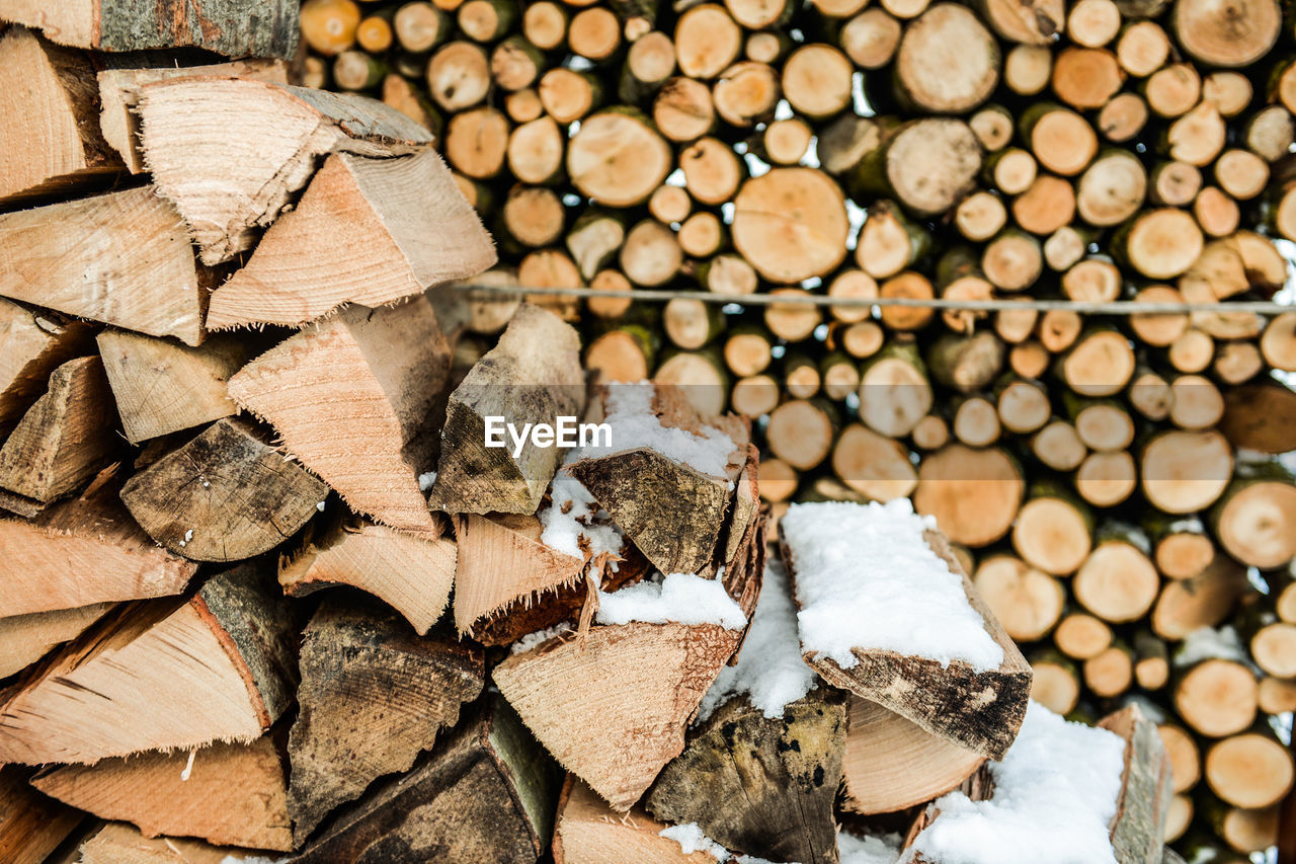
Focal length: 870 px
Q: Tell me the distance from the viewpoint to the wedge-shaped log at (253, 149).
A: About 20.7 in.
